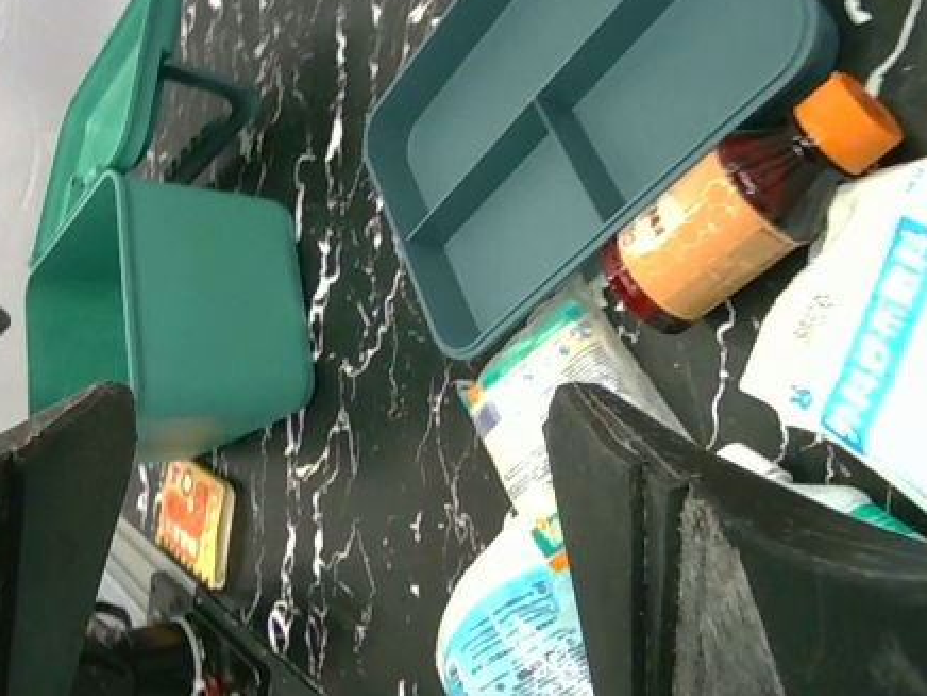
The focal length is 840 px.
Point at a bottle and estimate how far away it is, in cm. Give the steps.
Pixel: (751, 201)
Edges: (628, 307), (875, 99)
Size in the image = √((875 - 628)² + (307 - 99)²) = 323 px
Physical size ≈ 10.1 cm
Distance from the camera = focal length × physical size / size in the image = 840 × 10.1 / 323 = 26.3 cm
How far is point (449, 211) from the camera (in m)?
0.42
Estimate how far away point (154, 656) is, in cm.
60.5
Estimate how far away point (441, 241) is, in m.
0.44
